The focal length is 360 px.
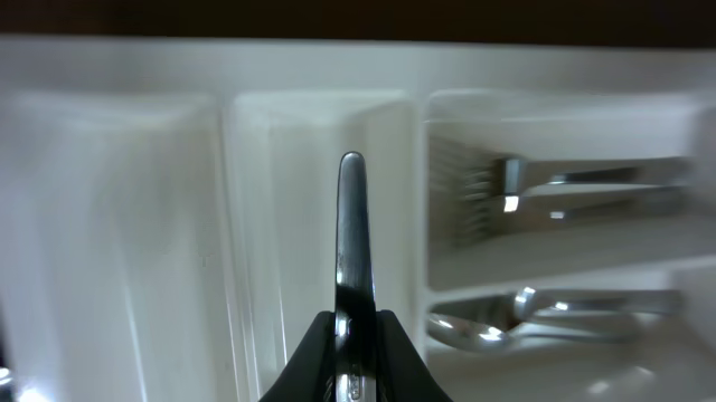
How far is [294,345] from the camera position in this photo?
0.724 ft

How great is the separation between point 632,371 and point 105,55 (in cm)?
36.6

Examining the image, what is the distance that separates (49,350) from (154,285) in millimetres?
53

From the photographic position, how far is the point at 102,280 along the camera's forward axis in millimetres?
187

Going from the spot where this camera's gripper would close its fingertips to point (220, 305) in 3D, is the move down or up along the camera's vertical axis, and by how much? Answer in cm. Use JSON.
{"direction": "down", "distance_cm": 2.6}

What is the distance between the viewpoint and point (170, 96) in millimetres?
143

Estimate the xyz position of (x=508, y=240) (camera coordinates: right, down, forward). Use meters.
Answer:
(0.095, 0.025, 0.230)

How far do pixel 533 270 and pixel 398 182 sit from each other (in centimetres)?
10.9

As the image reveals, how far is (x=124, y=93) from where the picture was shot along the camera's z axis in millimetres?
138

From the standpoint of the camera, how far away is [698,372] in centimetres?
25.8

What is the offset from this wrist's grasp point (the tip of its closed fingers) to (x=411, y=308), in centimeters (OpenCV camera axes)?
(2.7, 1.9, 8.4)

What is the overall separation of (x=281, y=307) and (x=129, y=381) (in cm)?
9.3

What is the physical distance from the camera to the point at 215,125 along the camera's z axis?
0.607 feet

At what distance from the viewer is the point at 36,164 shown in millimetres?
147

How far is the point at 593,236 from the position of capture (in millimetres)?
247

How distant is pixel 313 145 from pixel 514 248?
138 millimetres

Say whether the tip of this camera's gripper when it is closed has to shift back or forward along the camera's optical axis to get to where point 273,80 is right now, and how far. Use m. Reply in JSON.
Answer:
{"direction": "forward", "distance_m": 0.052}

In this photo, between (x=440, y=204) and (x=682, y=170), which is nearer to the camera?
(x=440, y=204)

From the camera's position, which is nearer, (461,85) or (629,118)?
(461,85)

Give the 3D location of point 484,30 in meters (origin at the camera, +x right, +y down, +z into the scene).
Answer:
(0.074, -0.101, 0.212)

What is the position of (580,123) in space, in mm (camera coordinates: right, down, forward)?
(142, -50, 231)

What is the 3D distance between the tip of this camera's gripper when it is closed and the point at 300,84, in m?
0.102

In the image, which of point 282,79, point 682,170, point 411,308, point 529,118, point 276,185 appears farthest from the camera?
point 682,170

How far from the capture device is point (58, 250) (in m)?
0.164

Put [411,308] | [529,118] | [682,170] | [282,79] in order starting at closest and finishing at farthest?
1. [282,79]
2. [411,308]
3. [529,118]
4. [682,170]

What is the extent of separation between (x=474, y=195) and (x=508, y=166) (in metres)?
0.028

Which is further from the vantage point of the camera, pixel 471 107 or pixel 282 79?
pixel 471 107
